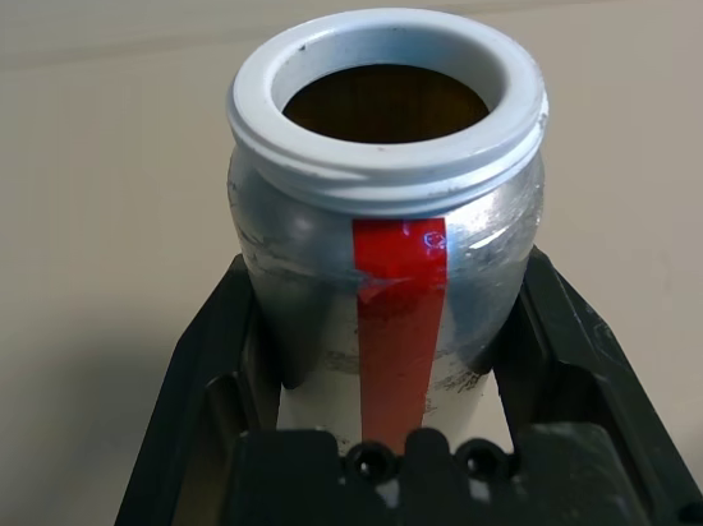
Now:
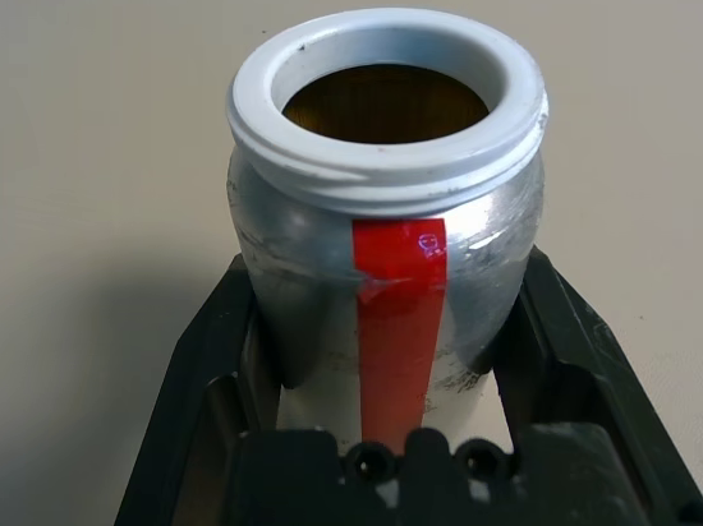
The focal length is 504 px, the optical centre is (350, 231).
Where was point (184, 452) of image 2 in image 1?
on the gripper
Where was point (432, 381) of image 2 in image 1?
on the gripper
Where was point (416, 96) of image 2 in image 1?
on the gripper
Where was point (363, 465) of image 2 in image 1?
on the gripper
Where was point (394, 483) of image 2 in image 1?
on the gripper
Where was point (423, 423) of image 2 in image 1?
on the gripper
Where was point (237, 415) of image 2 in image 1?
on the gripper
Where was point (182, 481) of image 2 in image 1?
on the gripper
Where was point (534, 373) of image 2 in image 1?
on the gripper
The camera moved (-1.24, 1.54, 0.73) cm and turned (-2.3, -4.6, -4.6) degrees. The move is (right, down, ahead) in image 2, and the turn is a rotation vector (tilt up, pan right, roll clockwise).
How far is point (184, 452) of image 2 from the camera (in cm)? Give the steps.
Match in image 1: it moves with the camera, so can't triangulate
Estimated depth ~ 6.6 cm
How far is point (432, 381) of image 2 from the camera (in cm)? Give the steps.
Match in image 1: it moves with the camera, so can't triangulate
Estimated depth ~ 8.6 cm
